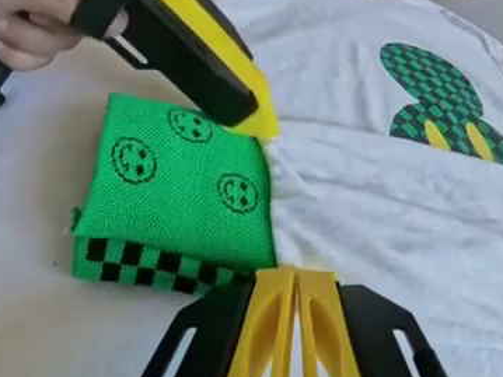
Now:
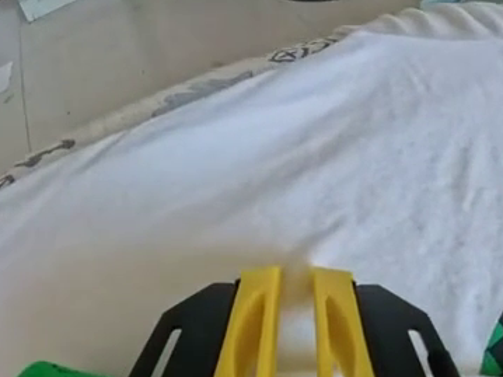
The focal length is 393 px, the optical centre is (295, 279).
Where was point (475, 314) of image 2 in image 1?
[379, 116]
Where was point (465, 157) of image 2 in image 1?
[353, 48]
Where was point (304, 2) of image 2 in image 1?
out of view
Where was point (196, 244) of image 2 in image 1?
hidden
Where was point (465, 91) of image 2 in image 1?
[347, 18]
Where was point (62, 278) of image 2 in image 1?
[95, 79]
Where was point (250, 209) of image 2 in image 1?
hidden
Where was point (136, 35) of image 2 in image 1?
hidden
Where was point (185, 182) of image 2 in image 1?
hidden
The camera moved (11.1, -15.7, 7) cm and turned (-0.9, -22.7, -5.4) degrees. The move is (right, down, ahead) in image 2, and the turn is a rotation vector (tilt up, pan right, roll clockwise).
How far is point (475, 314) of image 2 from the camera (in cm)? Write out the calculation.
Same point in image 1: (379, 116)
Lens distortion: too large to triangulate
Estimated depth ~ 20.4 cm
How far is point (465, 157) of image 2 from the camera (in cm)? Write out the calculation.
Same point in image 1: (353, 48)
Lens distortion: too large to triangulate
Estimated depth ~ 25.1 cm
